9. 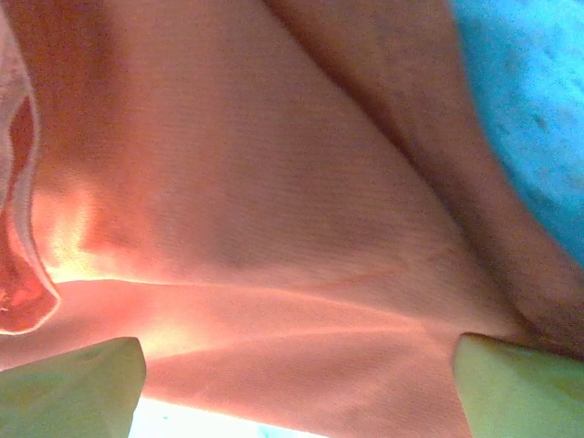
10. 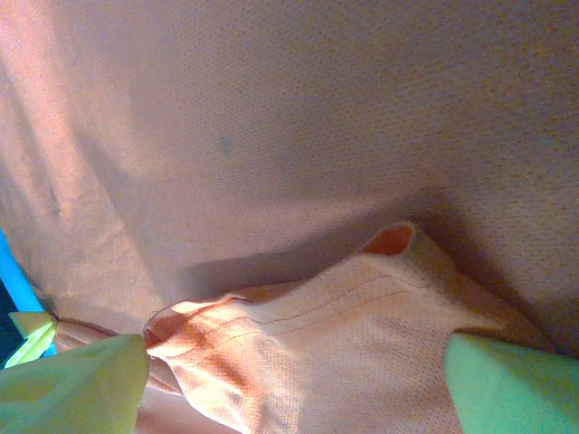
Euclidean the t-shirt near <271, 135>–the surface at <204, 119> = 0.029 m
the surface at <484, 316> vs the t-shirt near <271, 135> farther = the t-shirt near <271, 135>
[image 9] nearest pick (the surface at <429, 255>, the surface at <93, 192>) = the surface at <429, 255>
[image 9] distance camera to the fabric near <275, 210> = 0.088 m
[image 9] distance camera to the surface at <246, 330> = 0.124 m
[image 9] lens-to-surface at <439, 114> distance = 0.075 m
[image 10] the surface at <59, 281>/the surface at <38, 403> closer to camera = the surface at <38, 403>
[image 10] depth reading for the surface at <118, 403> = 0.080 m
